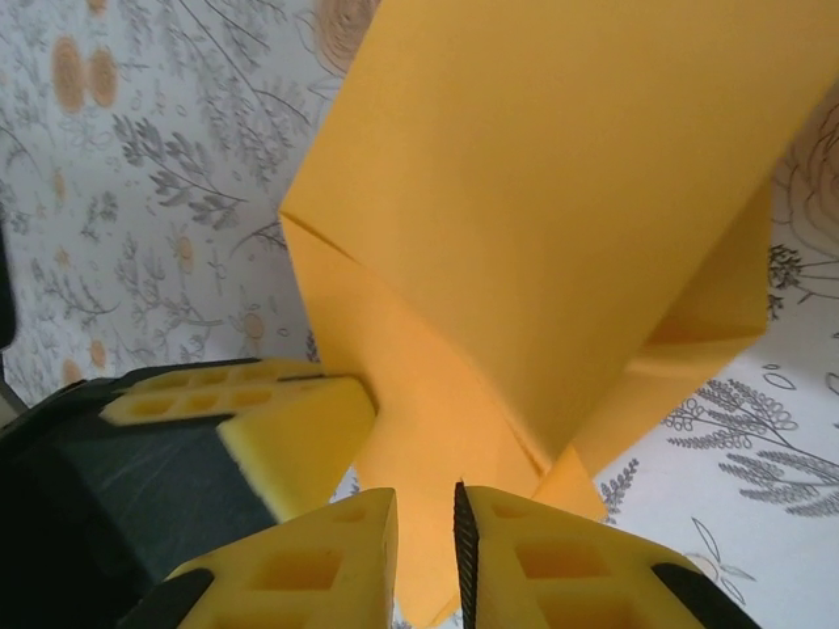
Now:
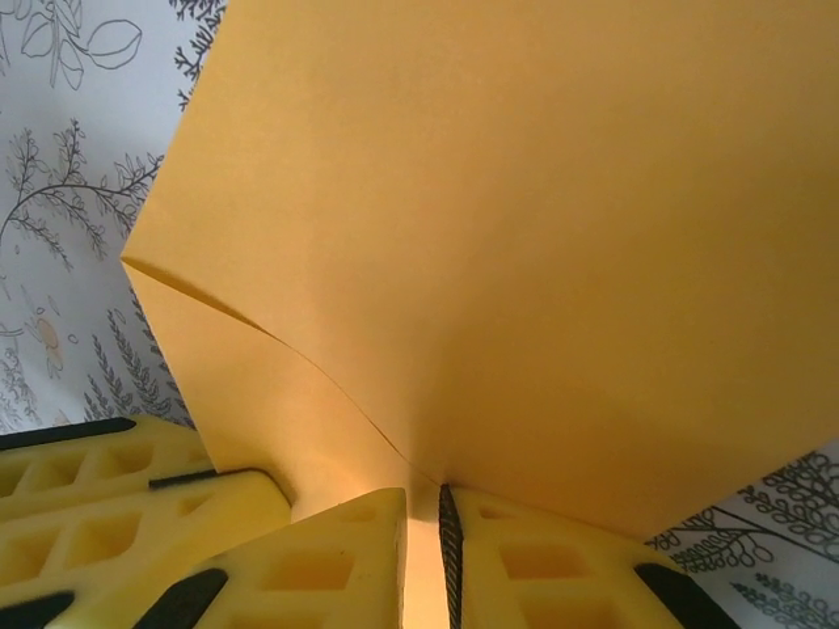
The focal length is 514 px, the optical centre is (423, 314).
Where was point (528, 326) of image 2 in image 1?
[735, 346]
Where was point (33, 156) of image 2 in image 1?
hidden
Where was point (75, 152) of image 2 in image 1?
hidden
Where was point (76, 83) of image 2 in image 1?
hidden
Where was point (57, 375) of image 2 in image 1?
hidden
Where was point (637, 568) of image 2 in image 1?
on the gripper
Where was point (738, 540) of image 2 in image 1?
moved
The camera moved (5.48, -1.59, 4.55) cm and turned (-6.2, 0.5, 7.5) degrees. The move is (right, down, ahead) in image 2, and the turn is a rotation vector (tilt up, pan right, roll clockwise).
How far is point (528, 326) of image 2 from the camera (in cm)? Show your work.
Match in image 1: (735, 346)
Lens distortion: small
With the camera's turn undone = (735, 346) rotated by (6.2, -0.5, -7.5) degrees = (728, 250)
Parallax in x = 728 − 528 = 200 px
Pixels from centre = 728 − 423 = 305 px
Depth = (focal length × move right − pixels from centre × move ahead) / parallax = (514 × 5.48 − 305 × 4.55) / 200 = (2816.72 − 1387.75) / 200 = 1428.97 / 200 = 7.1 cm
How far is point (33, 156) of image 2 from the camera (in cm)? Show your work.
Match in image 1: hidden, so can't triangulate
Depth ≈ 13.7 cm
